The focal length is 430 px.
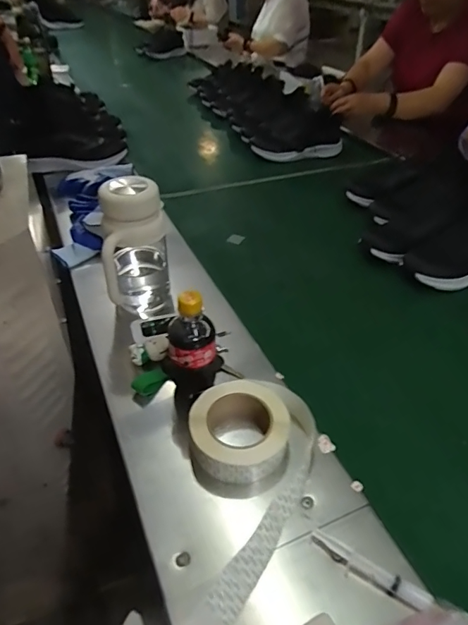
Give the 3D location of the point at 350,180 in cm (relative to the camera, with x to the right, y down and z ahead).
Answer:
(29.3, -33.0, 109.1)

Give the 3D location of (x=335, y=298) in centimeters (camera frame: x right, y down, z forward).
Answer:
(20.9, -3.0, 89.7)

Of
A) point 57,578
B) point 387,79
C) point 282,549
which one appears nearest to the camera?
point 282,549

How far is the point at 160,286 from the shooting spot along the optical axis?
76.3 centimetres

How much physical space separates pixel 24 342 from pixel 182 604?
0.432 m

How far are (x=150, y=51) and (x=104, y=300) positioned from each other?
2.128 m

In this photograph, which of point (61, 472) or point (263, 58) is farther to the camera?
point (263, 58)

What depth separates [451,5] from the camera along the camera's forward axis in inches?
52.23

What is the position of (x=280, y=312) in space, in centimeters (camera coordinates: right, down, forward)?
(9.6, -0.1, 90.7)

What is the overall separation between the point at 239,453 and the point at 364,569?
0.169m

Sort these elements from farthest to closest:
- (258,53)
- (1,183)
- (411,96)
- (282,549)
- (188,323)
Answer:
(258,53) → (411,96) → (1,183) → (188,323) → (282,549)

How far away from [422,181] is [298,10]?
4.688ft

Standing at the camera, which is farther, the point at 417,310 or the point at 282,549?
the point at 417,310

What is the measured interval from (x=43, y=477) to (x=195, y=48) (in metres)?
2.500

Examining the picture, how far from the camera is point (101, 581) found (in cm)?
96.2

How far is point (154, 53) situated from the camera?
238.5cm

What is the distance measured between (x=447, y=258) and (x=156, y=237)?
0.559m

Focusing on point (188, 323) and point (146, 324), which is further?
point (146, 324)

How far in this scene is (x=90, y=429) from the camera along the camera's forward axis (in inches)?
36.65

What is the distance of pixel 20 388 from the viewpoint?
68.5 cm

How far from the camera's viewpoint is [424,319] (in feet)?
2.770

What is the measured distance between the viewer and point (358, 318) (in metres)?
0.881

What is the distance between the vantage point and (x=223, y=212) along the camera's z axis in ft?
3.394
